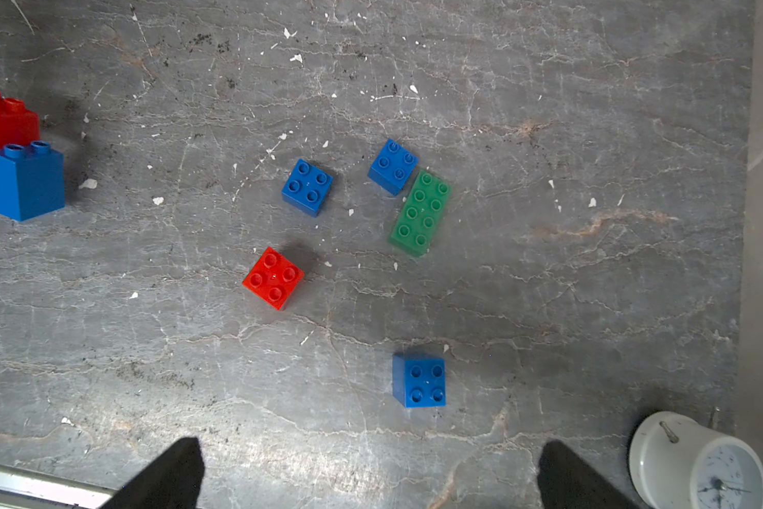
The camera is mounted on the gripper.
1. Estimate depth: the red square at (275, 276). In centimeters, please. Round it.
25 centimeters
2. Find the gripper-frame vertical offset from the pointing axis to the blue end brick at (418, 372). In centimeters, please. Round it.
10 centimeters down
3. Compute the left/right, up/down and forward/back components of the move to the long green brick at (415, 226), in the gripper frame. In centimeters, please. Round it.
3 centimeters right, 2 centimeters down, 21 centimeters forward
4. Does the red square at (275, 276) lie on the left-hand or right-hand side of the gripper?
left
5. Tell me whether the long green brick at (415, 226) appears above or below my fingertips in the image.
above
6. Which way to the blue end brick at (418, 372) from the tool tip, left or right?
right
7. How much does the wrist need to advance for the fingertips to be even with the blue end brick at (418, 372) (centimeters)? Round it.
13 centimeters
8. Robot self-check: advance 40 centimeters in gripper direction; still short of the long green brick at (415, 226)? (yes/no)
no
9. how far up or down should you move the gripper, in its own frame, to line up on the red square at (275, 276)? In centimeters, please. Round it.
3 centimeters down
